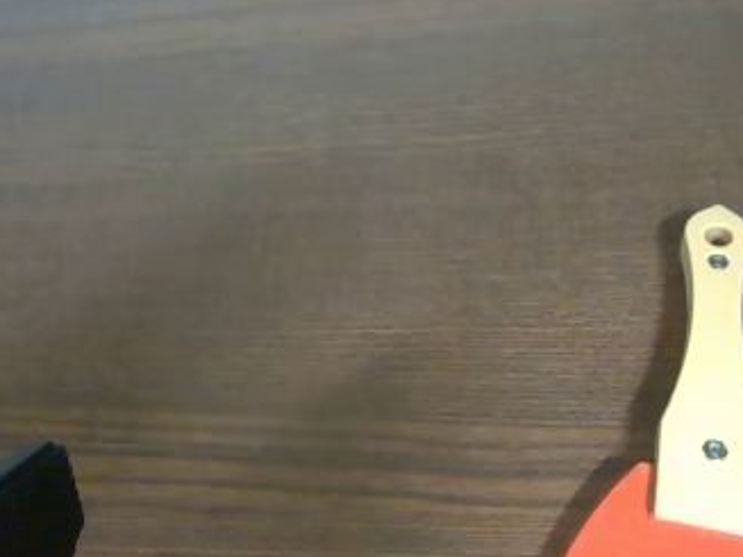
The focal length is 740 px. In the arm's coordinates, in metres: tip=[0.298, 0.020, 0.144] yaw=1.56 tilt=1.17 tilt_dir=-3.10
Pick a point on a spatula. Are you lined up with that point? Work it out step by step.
Spatula: pixel (716, 369)
Where the gripper would land, going straight down: below the image
Error right in the image: about 0.084 m
Error up in the image: about 0.092 m
Image right, in the arm's axes = (cos(yaw), sin(yaw)) = (cos(1.56), sin(1.56)) = (0.011, 1.000)
Image up, in the arm's axes = (-sin(yaw), cos(yaw)) = (-1.000, 0.011)
Move = error right * image right + error up * image up = 0.084 * (0.011, 1.000) + 0.092 * (-1.000, 0.011) = (-0.091, 0.085) m
New position = tip + move = (0.298, 0.020) + (-0.091, 0.085) = (0.207, 0.105) m
Distance to move = sqrt((-0.091)^2 + 0.085^2) = 0.125 m
Lined up (within 0.02 m)? 0.125 >= 0.02, so no
